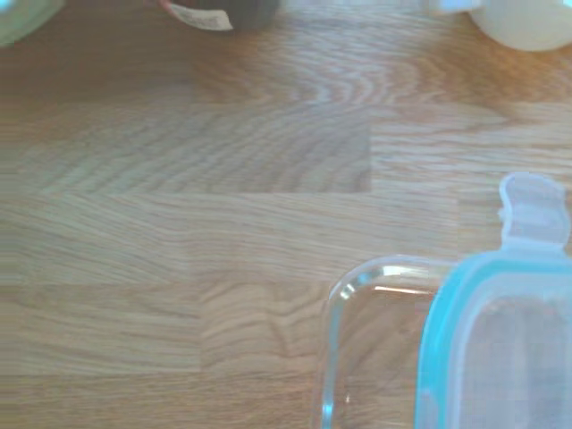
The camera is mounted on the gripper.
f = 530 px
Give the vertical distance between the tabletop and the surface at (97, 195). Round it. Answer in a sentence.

It's 0 inches up.

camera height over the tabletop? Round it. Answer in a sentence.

The camera is at 12 inches.

